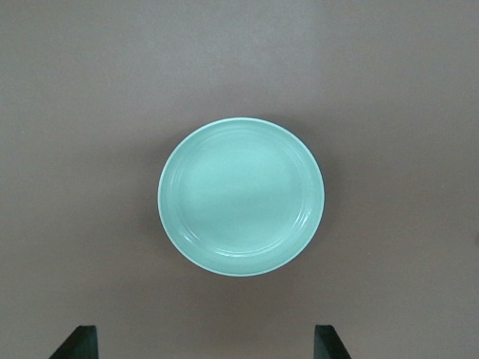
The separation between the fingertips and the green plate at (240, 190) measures 30cm.
